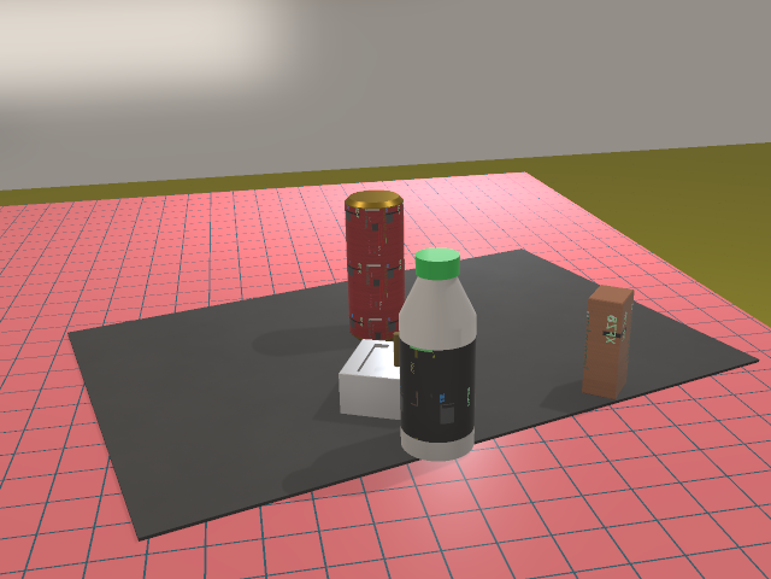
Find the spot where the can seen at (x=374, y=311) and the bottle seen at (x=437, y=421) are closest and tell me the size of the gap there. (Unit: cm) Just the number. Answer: 15
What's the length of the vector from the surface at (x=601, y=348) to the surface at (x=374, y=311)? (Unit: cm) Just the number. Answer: 21
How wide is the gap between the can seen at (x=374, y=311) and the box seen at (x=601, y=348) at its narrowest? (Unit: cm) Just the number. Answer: 18
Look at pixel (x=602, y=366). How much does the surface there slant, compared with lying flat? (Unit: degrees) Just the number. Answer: 90
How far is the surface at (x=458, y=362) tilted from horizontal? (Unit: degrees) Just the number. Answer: 90
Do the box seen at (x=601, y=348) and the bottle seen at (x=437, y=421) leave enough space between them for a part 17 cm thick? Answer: no
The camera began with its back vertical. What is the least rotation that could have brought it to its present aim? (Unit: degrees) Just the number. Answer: 21
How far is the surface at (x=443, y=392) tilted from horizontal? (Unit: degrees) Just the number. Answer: 90
